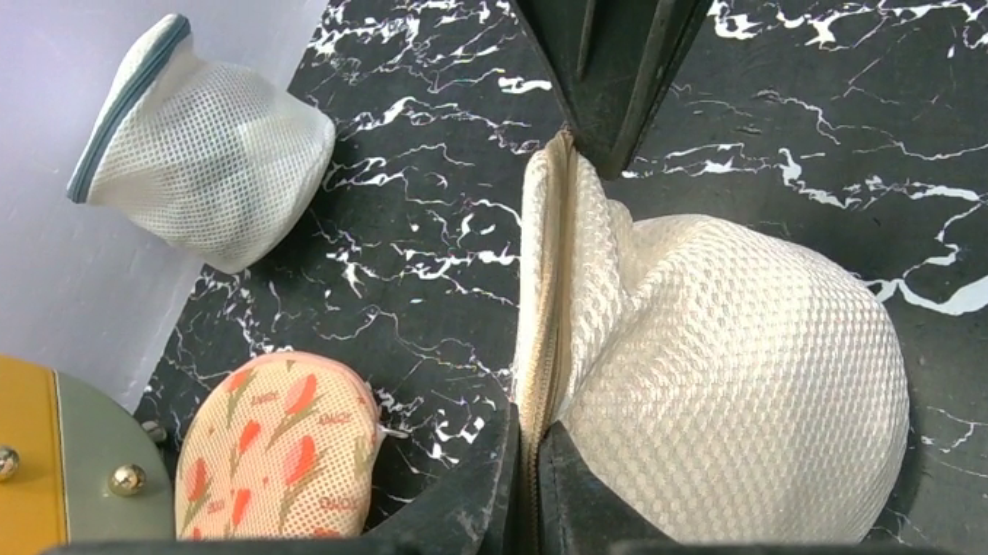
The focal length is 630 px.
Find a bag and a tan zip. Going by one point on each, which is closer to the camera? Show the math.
Bag: at (207, 149), depth ≈ 42.7 cm
Tan zip: at (542, 386), depth ≈ 13.8 cm
Comparison: 13.8 < 42.7
Closer: tan zip
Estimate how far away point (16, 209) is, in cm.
50.2
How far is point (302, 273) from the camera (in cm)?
50.6
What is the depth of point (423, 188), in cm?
45.9
